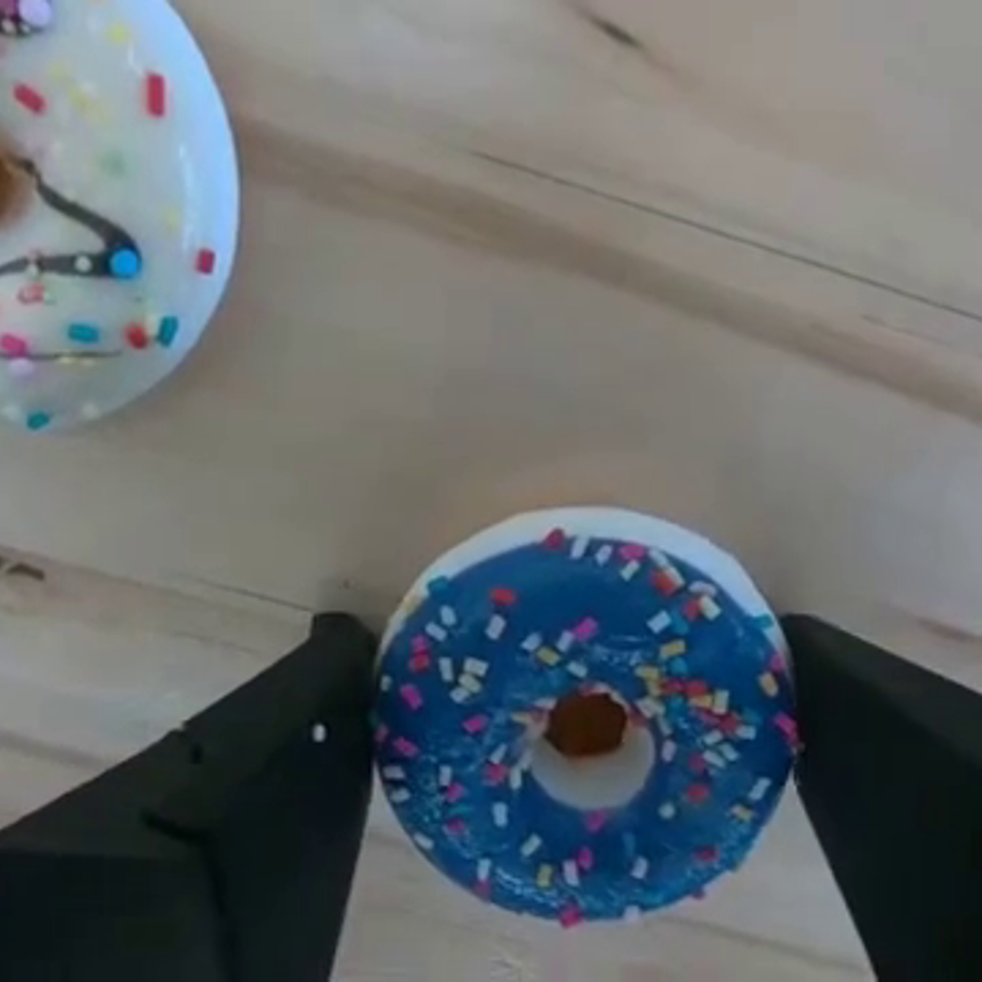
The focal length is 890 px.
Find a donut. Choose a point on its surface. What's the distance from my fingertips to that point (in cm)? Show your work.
Where the fingertips would meet: at (579, 646), depth ~ 10.9 cm
Donut: at (585, 694), depth ~ 9.8 cm
Forward = object depth - fingertip depth = 9.8 - 10.9 = -1.1 cm
Right of the fingertips ~ 0.0 cm
Down from the fingertips ~ 0.3 cm
Straight-line distance = sqrt(forward**2 + right**2 + down**2) = sqrt((-1.1)**2 + 0.0**2 + 0.3**2) = 1.1 cm
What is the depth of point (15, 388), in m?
0.086
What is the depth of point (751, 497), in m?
0.103
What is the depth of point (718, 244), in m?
0.095
